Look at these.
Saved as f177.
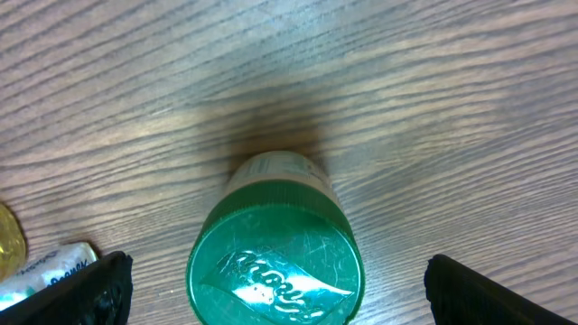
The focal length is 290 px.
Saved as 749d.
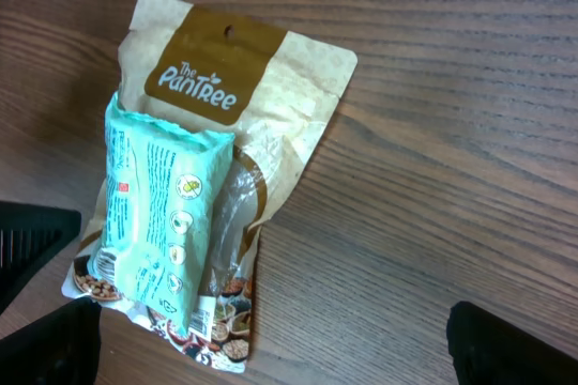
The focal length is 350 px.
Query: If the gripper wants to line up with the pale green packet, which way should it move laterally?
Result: left
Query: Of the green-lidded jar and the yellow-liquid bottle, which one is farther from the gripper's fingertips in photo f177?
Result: the yellow-liquid bottle
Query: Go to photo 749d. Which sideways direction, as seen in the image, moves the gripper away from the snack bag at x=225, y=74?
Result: right
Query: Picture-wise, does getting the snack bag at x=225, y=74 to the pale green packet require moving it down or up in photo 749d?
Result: down
